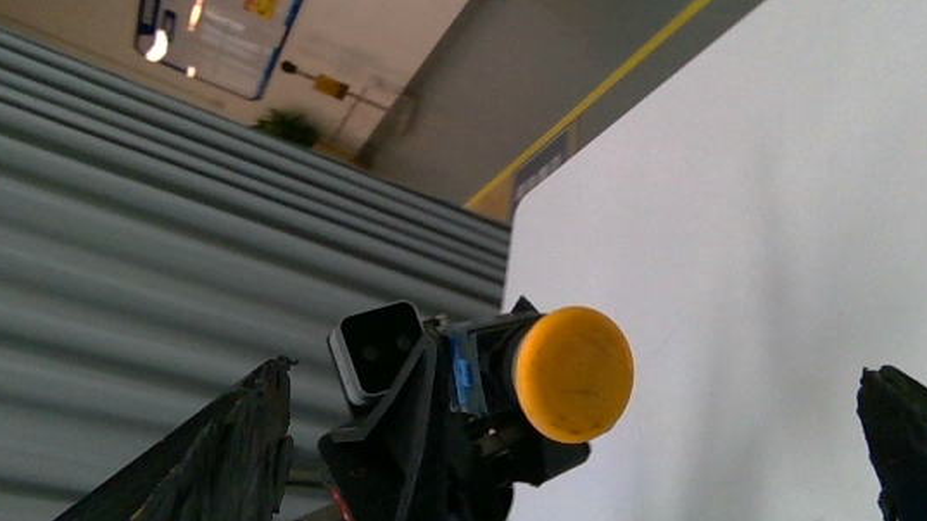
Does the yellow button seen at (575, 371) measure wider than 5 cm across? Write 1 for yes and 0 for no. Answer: 0
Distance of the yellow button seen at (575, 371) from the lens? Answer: 16.7 cm.
